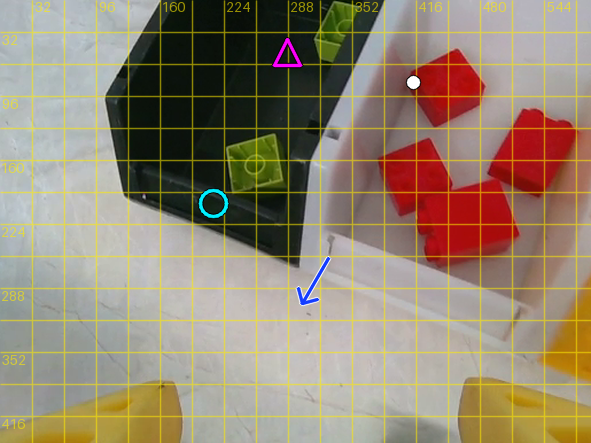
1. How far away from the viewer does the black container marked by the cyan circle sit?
Around 24.9 centimetres.
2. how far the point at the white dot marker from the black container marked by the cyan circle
Around 13.8 centimetres.
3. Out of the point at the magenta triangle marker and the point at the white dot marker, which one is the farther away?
The point at the magenta triangle marker.
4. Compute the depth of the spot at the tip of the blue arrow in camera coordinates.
Around 26.2 centimetres.
